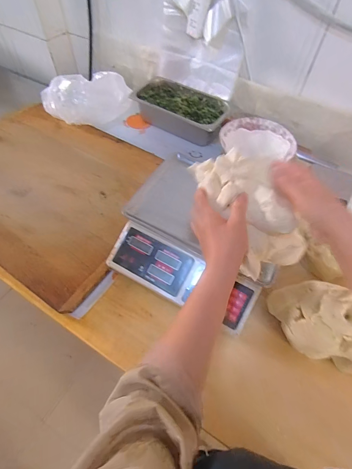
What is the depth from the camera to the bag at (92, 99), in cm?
85.0
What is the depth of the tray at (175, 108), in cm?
89.2
